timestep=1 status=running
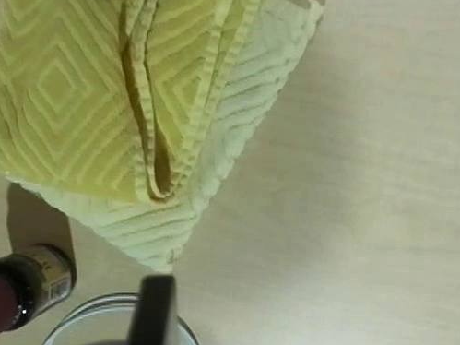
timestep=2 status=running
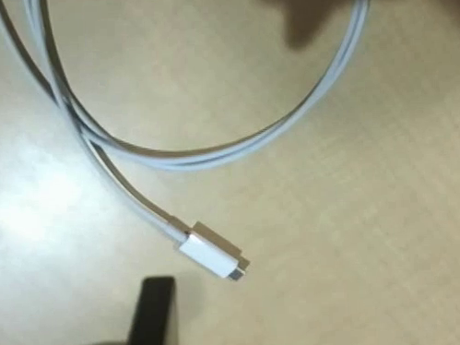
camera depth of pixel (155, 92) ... 28.0 centimetres
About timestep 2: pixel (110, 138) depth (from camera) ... 28.2 centimetres
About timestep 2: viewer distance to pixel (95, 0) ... 26.9 centimetres
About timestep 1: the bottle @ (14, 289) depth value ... 40.9 centimetres
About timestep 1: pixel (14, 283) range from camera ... 41.2 centimetres
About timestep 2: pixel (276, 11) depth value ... 27.2 centimetres
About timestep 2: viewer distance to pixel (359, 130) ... 28.7 centimetres
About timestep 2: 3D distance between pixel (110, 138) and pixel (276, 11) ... 8.4 centimetres
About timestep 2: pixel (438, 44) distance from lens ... 27.8 centimetres
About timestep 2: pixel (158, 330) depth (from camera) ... 12.8 centimetres
